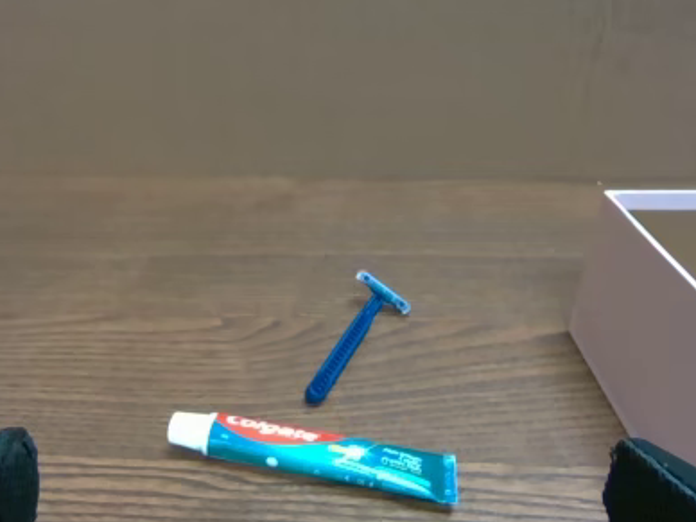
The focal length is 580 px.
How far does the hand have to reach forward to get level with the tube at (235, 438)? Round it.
15 centimetres
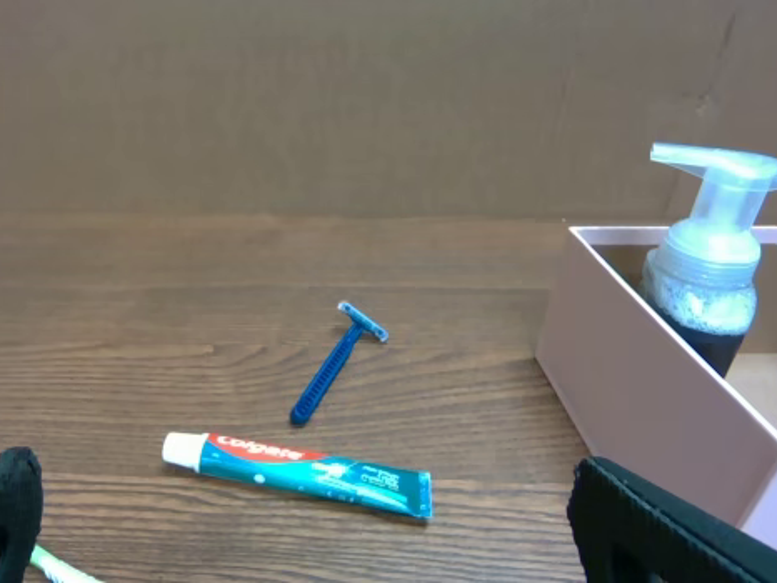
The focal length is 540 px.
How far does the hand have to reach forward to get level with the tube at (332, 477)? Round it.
14 centimetres
